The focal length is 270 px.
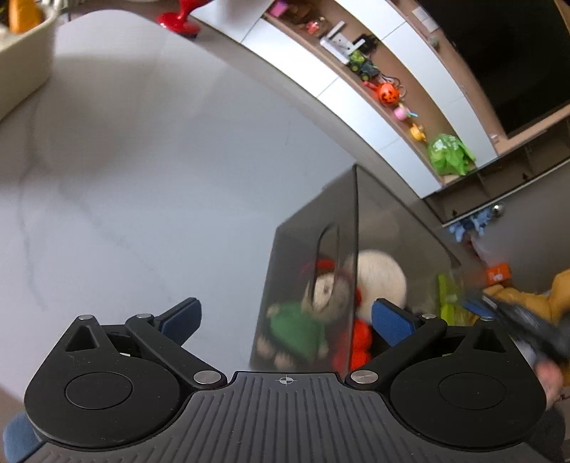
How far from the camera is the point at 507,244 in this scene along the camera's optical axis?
217.1cm

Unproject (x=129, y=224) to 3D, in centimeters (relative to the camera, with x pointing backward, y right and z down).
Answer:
(-23.0, -15.3, -0.8)

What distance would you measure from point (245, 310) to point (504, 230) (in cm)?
290.8

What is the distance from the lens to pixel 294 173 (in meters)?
0.41

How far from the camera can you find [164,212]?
0.26 metres

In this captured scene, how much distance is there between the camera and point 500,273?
2.31 metres

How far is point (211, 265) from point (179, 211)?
0.223ft

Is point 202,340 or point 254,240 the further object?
point 254,240

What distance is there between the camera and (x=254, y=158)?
0.37 metres

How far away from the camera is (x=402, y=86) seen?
161.4 cm

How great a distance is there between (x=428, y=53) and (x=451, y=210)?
1418mm

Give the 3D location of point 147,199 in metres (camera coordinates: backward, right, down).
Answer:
(-0.252, -0.144, -0.035)

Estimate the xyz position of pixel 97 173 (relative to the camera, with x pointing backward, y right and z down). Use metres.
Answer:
(-0.224, -0.197, -0.063)

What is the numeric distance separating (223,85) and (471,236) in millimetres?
2759

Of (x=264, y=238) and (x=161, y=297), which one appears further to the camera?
(x=264, y=238)

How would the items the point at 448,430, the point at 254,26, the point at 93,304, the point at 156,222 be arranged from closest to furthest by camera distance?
the point at 448,430
the point at 93,304
the point at 156,222
the point at 254,26

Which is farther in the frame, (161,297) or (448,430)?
(161,297)

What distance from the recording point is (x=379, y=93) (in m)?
1.55

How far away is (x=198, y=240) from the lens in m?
0.27

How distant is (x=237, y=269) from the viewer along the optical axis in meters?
0.29

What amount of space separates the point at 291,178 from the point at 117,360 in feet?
1.22

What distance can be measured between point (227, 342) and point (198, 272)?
0.08 meters

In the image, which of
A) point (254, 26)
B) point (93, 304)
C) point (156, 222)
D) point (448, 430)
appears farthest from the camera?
point (254, 26)
